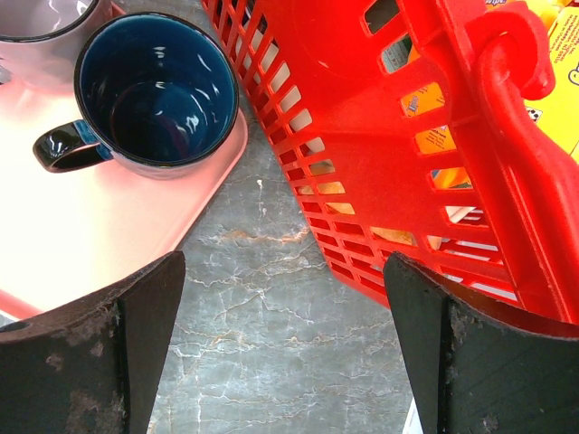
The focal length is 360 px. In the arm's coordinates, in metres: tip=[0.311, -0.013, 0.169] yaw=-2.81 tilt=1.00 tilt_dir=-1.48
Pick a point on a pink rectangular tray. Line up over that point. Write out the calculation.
Pink rectangular tray: at (79, 230)
Going straight down, the gripper lands at: (218, 253)
Gap right in the image: about -0.103 m
Gap up in the image: about 0.018 m
Image right, in the arm's axes = (cos(yaw), sin(yaw)) = (cos(-2.81), sin(-2.81)) = (-0.946, -0.326)
Image up, in the arm's axes = (-sin(yaw), cos(yaw)) = (0.326, -0.946)
Move = gap right * image right + gap up * image up = -0.103 * (-0.946, -0.326) + 0.018 * (0.326, -0.946) = (0.103, 0.017) m
Goal = tip + move = (0.311, -0.013) + (0.103, 0.017) = (0.414, 0.004) m
Length of the move = sqrt(0.103^2 + 0.017^2) = 0.104 m
Lined up already (within 0.02 m)? 0.104 >= 0.02, so no
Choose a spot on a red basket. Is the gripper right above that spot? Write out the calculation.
Red basket: at (310, 53)
Going straight down, the gripper lands at: (218, 253)
Gap right in the image: about 0.020 m
Gap up in the image: about 0.101 m
Image right, in the arm's axes = (cos(yaw), sin(yaw)) = (cos(-2.81), sin(-2.81)) = (-0.946, -0.326)
Image up, in the arm's axes = (-sin(yaw), cos(yaw)) = (0.326, -0.946)
Move = gap right * image right + gap up * image up = 0.020 * (-0.946, -0.326) + 0.101 * (0.326, -0.946) = (0.014, -0.102) m
Goal = tip + move = (0.311, -0.013) + (0.014, -0.102) = (0.325, -0.115) m
Length of the move = sqrt(0.014^2 + (-0.102)^2) = 0.103 m
Lined up (within 0.02 m)? 0.103 >= 0.02, so no
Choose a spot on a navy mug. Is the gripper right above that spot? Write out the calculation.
Navy mug: at (157, 94)
Going straight down, the gripper lands at: (218, 253)
Gap right in the image: about -0.050 m
Gap up in the image: about 0.124 m
Image right, in the arm's axes = (cos(yaw), sin(yaw)) = (cos(-2.81), sin(-2.81)) = (-0.946, -0.326)
Image up, in the arm's axes = (-sin(yaw), cos(yaw)) = (0.326, -0.946)
Move = gap right * image right + gap up * image up = -0.050 * (-0.946, -0.326) + 0.124 * (0.326, -0.946) = (0.088, -0.101) m
Goal = tip + move = (0.311, -0.013) + (0.088, -0.101) = (0.399, -0.114) m
Length of the move = sqrt(0.088^2 + (-0.101)^2) = 0.134 m
Lined up (within 0.02 m)? 0.134 >= 0.02, so no
